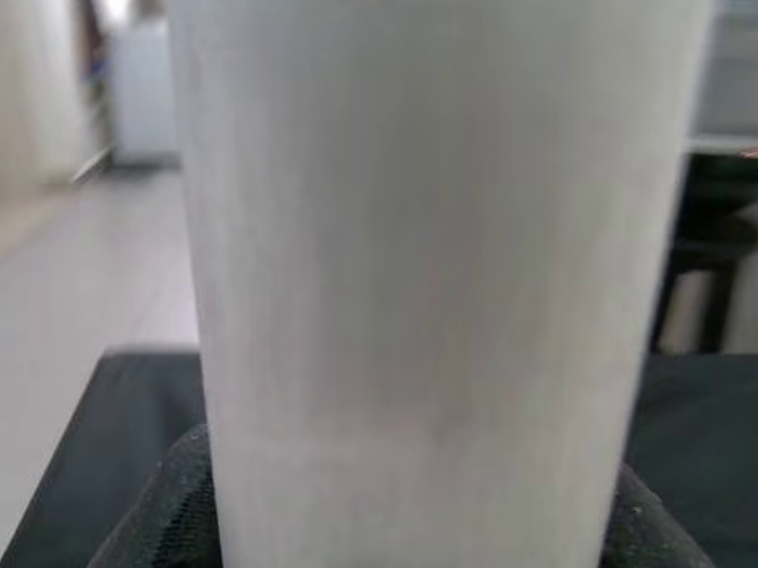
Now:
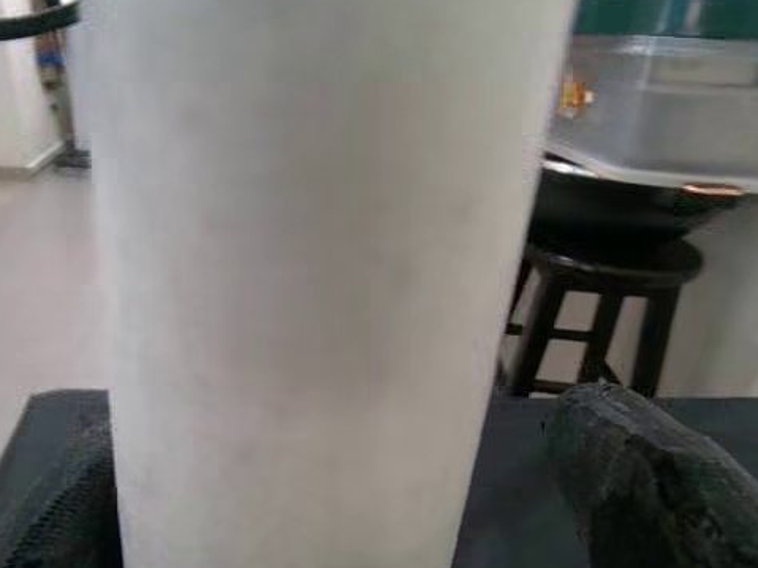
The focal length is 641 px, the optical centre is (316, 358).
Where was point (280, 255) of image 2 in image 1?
out of view
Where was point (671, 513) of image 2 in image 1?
on the gripper
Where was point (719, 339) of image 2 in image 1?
out of view
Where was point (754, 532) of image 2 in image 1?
on the gripper
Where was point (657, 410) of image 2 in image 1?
on the gripper
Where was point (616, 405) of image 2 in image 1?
on the gripper
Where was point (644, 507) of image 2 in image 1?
on the gripper
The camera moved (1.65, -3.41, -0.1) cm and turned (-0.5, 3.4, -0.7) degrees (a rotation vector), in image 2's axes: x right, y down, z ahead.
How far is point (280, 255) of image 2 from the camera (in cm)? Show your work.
Match in image 1: out of view, so can't triangulate
Depth by eye ≈ 4.9 cm
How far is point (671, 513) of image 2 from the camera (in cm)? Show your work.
Match in image 1: it moves with the camera, so can't triangulate
Depth by eye ≈ 6.8 cm
